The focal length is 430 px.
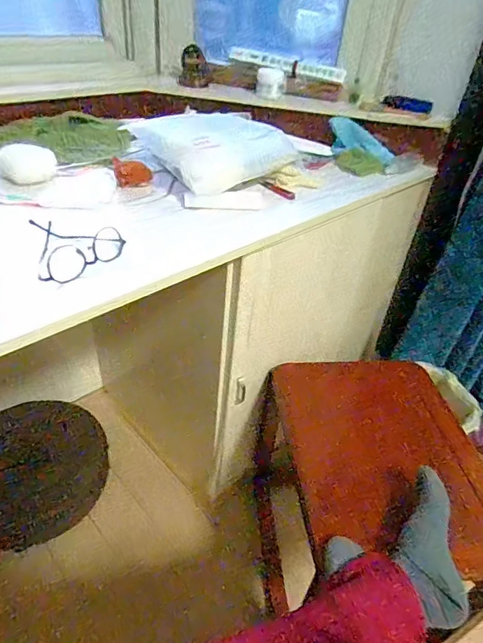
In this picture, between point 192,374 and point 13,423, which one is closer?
point 13,423

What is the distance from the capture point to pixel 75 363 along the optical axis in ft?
4.659

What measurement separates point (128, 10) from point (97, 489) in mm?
1258

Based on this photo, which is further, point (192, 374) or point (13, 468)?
point (192, 374)

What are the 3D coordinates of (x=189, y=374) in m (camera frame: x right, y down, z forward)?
(-0.173, 0.176, 1.435)

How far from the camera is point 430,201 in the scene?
44.47 inches

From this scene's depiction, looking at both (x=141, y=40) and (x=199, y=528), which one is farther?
(x=199, y=528)

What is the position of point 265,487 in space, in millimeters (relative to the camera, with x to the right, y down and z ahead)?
(59, 404, 1053)

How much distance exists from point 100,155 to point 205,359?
0.710 m

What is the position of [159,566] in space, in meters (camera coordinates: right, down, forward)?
(-0.228, 0.685, 1.205)

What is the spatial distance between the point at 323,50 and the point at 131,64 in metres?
0.494

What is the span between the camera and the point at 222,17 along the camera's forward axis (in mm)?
1231

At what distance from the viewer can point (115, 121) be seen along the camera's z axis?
1011mm

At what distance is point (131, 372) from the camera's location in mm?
1439

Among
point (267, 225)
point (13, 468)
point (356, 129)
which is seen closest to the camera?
point (267, 225)

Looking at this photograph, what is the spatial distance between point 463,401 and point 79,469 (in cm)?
110.3

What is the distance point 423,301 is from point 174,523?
995 millimetres

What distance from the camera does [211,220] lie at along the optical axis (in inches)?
30.16

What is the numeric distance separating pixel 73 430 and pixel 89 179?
2.429 ft

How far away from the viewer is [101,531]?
3.861 feet

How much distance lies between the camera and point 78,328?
140.6 centimetres

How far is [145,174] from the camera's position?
82.1 cm

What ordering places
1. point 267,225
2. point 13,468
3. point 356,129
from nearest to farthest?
1. point 267,225
2. point 356,129
3. point 13,468
